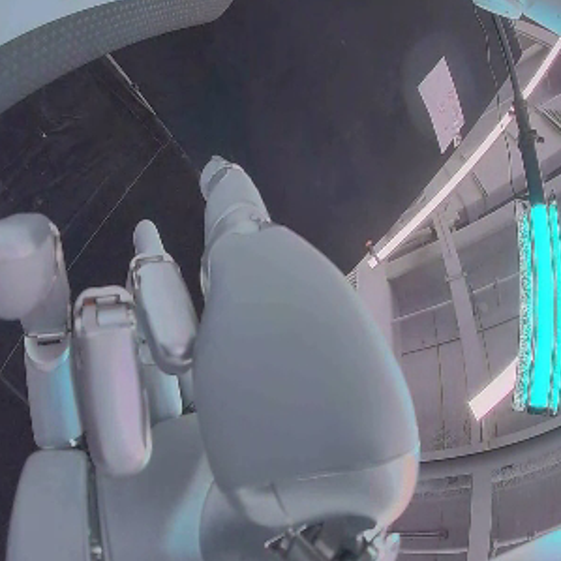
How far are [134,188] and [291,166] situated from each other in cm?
61.1

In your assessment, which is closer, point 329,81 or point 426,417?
point 329,81

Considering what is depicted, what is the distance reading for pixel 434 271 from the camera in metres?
2.49

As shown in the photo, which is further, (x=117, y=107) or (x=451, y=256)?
(x=451, y=256)

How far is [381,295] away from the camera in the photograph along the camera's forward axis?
2.43 metres

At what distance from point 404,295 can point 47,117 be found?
296.7 cm

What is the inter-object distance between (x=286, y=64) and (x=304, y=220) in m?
0.52

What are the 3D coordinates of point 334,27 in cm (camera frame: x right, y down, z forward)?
(24.4, -74.6, 76.6)

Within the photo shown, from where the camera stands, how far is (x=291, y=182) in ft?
3.36

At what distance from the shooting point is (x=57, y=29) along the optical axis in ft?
0.44

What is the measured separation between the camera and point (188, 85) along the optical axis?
2.564ft

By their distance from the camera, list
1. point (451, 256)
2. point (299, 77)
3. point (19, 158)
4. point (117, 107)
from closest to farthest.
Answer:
point (19, 158) < point (117, 107) < point (299, 77) < point (451, 256)

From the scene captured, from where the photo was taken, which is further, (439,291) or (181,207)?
(439,291)

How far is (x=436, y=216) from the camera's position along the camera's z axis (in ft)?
7.92

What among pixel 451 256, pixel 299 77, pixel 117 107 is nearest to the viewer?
pixel 117 107

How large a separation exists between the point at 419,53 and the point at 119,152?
1.24 metres

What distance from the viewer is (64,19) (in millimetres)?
135

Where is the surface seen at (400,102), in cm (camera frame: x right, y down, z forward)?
(53.7, -58.4, 92.8)

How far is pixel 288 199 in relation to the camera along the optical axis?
3.451ft

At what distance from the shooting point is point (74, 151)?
0.56m

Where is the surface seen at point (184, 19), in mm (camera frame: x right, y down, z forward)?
(-178, -440, 389)

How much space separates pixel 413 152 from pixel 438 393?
2295 millimetres

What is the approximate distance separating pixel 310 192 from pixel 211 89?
0.52 metres
